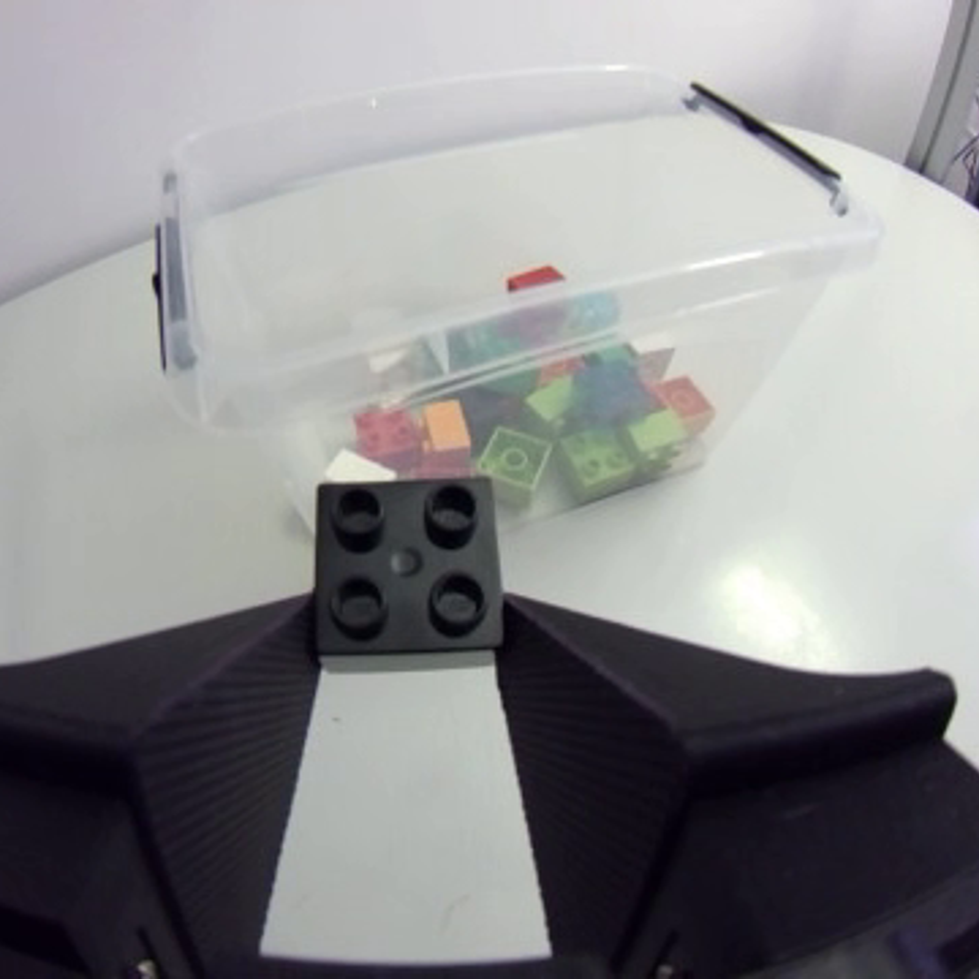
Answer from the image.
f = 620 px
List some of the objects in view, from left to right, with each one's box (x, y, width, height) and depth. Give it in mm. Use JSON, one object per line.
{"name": "clear plastic storage box", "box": [158, 68, 720, 451], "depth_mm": 288}
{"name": "orange toy brick", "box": [354, 411, 68, 59], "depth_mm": 205}
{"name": "orange toy brick", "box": [422, 400, 48, 68], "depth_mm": 209}
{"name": "green toy brick", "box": [449, 324, 89, 73], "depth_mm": 160}
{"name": "green toy brick", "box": [476, 427, 76, 79], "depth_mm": 248}
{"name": "green toy brick", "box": [522, 375, 52, 63], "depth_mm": 223}
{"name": "green toy brick", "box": [557, 430, 79, 73], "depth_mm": 279}
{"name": "blue toy brick", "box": [566, 294, 54, 40], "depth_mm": 165}
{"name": "blue toy brick", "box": [568, 362, 93, 65], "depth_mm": 229}
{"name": "green toy brick", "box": [623, 408, 65, 68], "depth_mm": 283}
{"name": "orange toy brick", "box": [655, 375, 60, 60], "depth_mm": 254}

